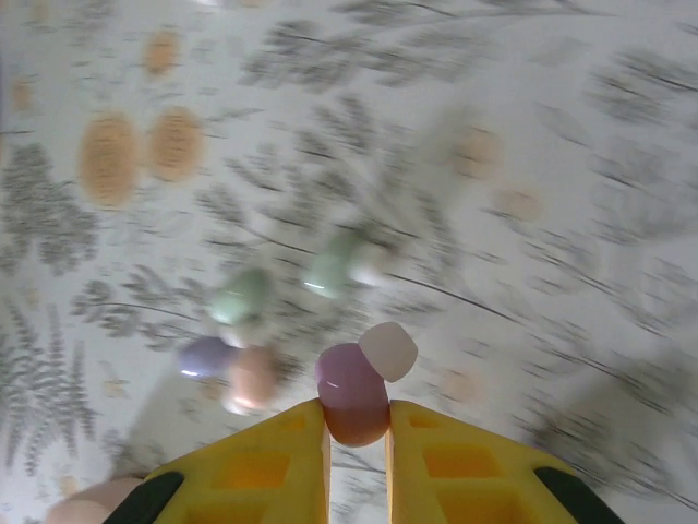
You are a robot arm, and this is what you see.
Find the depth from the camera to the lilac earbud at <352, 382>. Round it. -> ~0.09 metres
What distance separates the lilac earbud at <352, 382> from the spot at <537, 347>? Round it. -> ~0.06 metres
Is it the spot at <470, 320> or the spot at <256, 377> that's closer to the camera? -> The spot at <470, 320>
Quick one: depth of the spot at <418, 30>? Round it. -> ~0.12 metres
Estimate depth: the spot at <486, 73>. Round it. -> ~0.12 metres
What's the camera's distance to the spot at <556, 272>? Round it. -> ~0.11 metres
